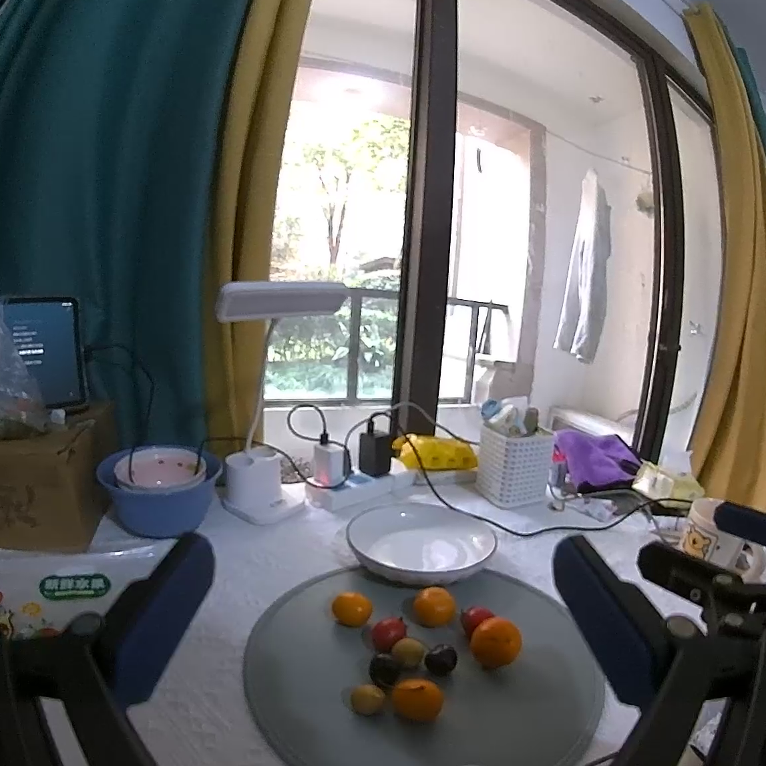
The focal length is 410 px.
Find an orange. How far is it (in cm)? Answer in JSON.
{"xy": [495, 641], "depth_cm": 29.0}
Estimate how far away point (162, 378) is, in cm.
54.2
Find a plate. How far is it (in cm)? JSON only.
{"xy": [414, 545], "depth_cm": 49.1}
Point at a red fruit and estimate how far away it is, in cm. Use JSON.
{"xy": [388, 632], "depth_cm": 31.5}
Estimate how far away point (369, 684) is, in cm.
27.8
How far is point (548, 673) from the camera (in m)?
0.285
